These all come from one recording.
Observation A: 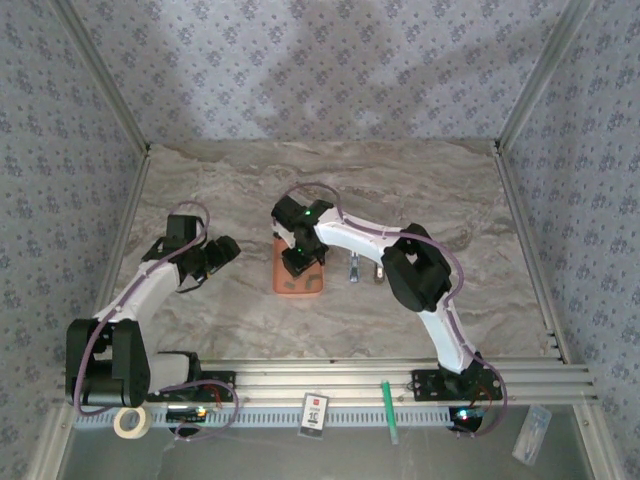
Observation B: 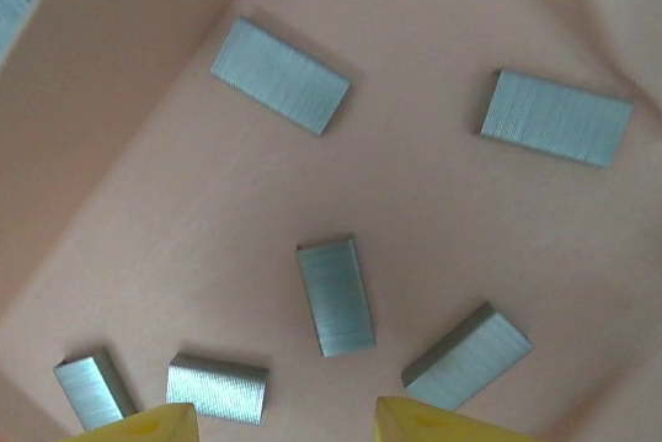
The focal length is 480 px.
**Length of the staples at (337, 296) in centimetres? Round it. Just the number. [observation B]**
3

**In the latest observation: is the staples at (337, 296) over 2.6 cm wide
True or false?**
False

